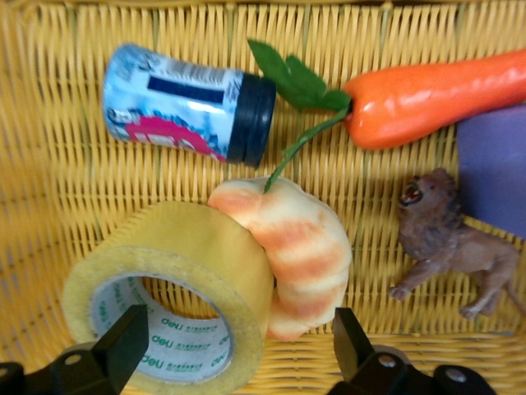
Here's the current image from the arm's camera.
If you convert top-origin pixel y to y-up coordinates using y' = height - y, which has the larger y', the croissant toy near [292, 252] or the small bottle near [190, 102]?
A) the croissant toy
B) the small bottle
B

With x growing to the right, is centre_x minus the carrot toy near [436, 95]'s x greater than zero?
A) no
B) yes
A

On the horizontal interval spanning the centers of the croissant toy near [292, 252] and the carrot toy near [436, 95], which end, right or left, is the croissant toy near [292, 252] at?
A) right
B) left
B

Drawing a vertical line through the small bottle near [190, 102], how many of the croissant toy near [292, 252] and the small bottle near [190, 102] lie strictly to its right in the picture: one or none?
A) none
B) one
B

